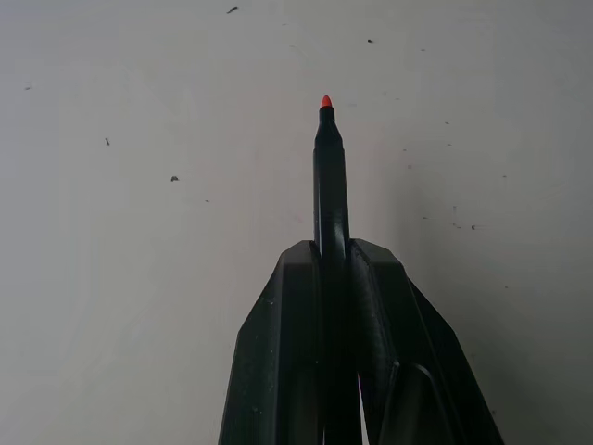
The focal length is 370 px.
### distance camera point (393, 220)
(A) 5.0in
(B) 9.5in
A

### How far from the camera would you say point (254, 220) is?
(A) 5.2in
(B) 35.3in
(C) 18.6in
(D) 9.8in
A

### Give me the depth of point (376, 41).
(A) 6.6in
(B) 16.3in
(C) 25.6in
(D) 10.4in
A

